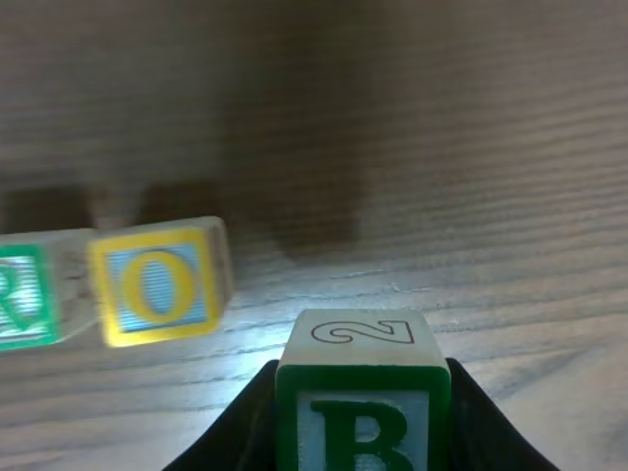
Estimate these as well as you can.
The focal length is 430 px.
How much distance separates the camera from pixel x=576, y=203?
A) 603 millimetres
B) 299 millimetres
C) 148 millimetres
C
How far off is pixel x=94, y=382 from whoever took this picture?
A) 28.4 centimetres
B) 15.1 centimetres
B
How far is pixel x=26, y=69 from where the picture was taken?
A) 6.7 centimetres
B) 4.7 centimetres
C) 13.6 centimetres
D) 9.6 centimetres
C
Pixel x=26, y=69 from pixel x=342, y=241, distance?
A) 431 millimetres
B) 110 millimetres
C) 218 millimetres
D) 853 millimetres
B
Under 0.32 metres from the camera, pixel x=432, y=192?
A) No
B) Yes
B
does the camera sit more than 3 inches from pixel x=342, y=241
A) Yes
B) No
A
